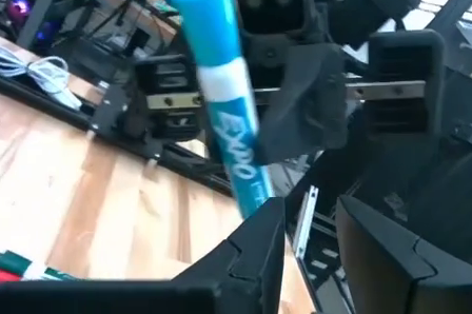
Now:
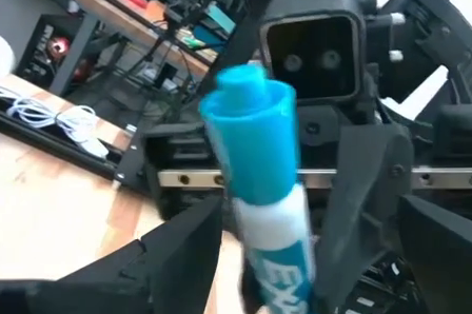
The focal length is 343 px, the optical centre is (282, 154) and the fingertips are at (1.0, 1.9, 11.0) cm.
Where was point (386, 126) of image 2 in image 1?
[325, 44]
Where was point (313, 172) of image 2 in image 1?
[270, 90]
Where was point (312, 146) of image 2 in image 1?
[269, 68]
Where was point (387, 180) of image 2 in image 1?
[326, 89]
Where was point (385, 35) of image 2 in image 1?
out of view
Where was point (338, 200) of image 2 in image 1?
[281, 93]
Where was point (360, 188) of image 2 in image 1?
[300, 85]
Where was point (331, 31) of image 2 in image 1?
out of view
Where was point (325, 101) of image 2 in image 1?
[280, 32]
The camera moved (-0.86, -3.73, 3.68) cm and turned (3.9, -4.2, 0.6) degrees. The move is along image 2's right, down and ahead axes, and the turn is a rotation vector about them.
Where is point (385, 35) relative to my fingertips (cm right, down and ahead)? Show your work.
In image 1: out of view, so can't triangulate
Estimated depth ≈ 17.7 cm
Right of the camera = (x - centre x) × depth / focal length = (385 - 282) × 17.7 / 343 = 5.3 cm
Down from the camera = (y - centre y) × depth / focal length = (35 - 154) × 17.7 / 343 = -6.1 cm
From the fingertips = (right, down, depth) - fingertips = (5.3, -6.1, 17.7) - (1.0, 1.9, 11.0) = (4.3, -8.0, 6.7) cm
If I closed now, would that point be between the fingertips? no
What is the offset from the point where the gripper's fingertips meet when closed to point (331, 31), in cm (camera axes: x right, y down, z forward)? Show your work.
In image 1: out of view, so can't triangulate
Estimated depth ≈ 15.6 cm
Right of the camera = (x - centre x) × depth / focal length = (331 - 282) × 15.6 / 343 = 2.2 cm
Down from the camera = (y - centre y) × depth / focal length = (31 - 154) × 15.6 / 343 = -5.6 cm
From the fingertips = (right, down, depth) - fingertips = (2.2, -5.6, 15.6) - (1.0, 1.9, 11.0) = (1.2, -7.5, 4.6) cm
If I closed now, would that point be between the fingertips? no
